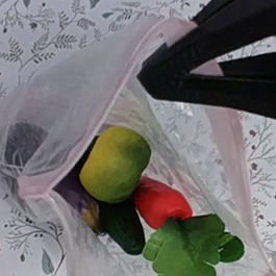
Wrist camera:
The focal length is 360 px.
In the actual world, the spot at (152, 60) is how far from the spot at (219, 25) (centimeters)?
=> Around 3.5 cm.
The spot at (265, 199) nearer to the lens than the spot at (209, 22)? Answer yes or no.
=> No.
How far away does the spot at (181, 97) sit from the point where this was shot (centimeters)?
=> Around 14.6 cm.
